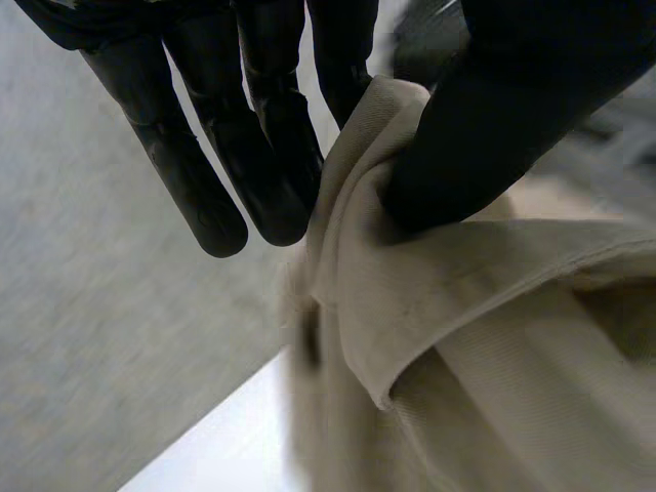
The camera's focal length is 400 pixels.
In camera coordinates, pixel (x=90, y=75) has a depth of 23.1 inches.
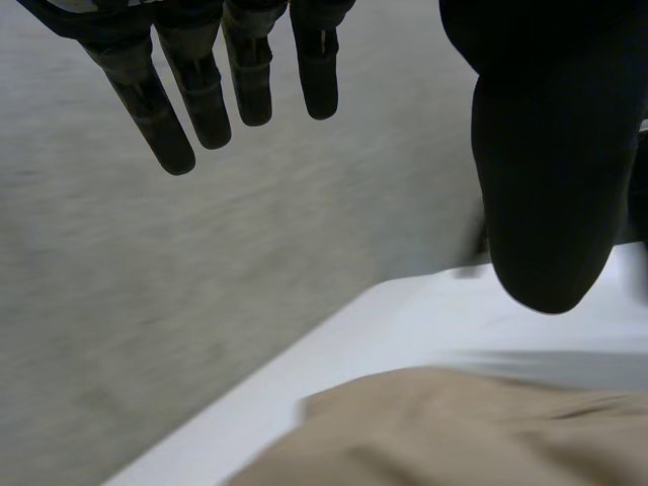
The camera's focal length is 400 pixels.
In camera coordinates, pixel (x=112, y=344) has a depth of 22.5 inches.
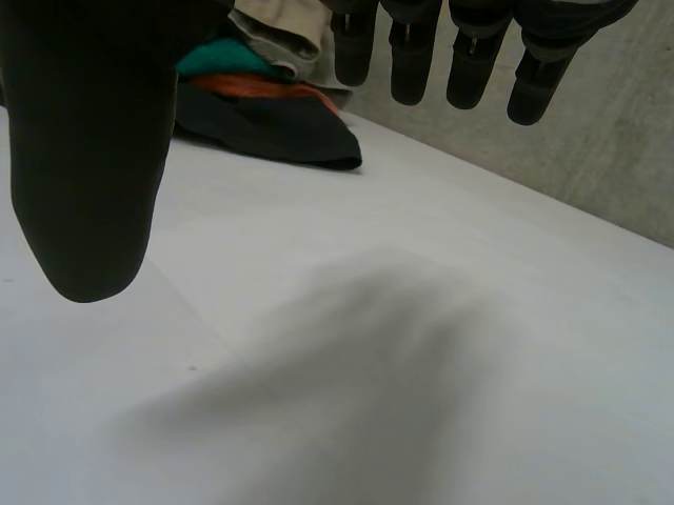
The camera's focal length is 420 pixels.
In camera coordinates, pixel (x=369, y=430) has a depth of 6.3 inches.
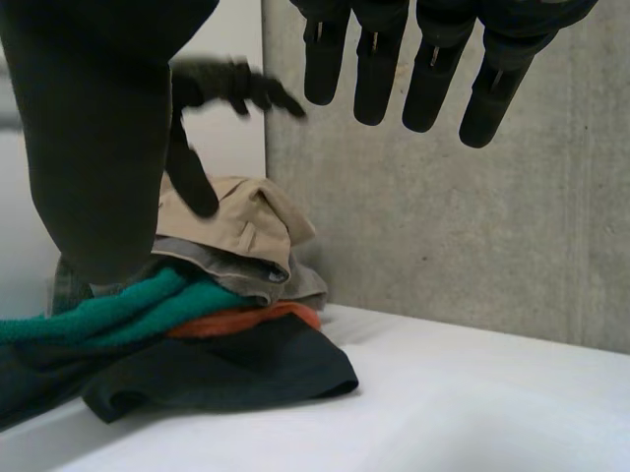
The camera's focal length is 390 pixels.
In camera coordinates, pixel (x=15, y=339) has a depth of 14.4 inches.
